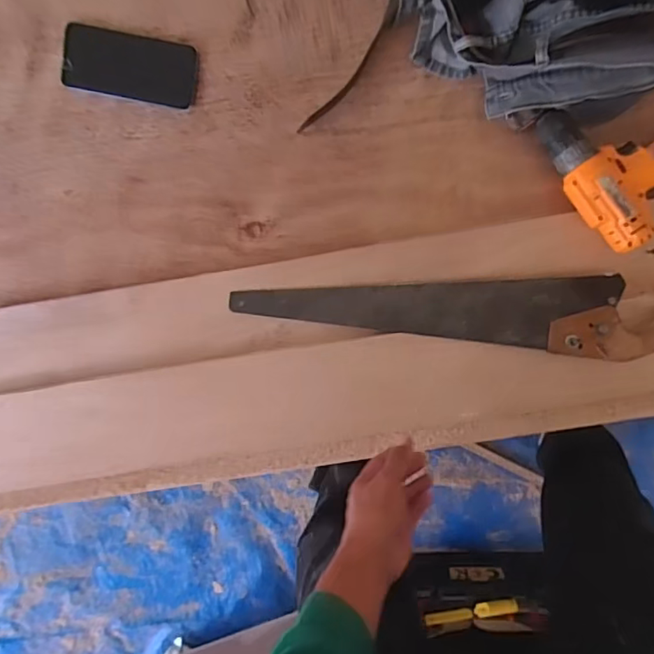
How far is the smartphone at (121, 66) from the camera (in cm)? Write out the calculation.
Edges: (62, 54), (199, 81)
True size parallel to the image plane: about 16.5 cm
Size in pixels = sqrt((199 - 62)^2 + (81 - 54)^2) = 140 px
Focal length: about 530 px
Depth = focal length * true size / size in pixels = 530 * 16.5 / 140 = 62.5 cm
